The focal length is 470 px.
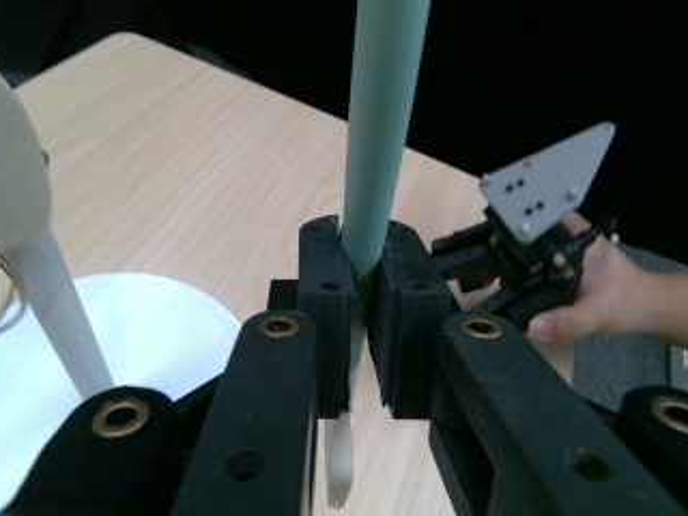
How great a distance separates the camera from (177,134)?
1.561 ft

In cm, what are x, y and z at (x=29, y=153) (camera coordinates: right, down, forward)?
(-7.6, -2.5, 10.9)

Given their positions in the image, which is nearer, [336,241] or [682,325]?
[336,241]

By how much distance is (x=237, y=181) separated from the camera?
0.450 metres

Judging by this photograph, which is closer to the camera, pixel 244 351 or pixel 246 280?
pixel 244 351

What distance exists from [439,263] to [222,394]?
29.5cm

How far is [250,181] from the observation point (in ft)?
1.490

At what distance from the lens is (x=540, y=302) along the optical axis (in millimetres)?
301

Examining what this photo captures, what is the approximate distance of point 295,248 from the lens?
16.41 inches

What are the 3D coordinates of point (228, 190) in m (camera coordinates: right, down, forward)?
(-0.110, -0.065, 0.441)

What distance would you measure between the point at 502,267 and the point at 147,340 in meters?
0.251

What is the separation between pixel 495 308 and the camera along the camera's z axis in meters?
0.308

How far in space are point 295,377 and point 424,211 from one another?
0.430 meters

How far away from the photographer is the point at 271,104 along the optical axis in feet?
1.776

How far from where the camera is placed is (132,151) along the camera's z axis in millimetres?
446

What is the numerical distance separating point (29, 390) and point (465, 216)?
40.4cm

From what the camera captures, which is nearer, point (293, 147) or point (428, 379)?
point (428, 379)

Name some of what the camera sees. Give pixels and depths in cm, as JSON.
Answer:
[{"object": "green handle", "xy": [381, 130], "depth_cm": 7.6}]
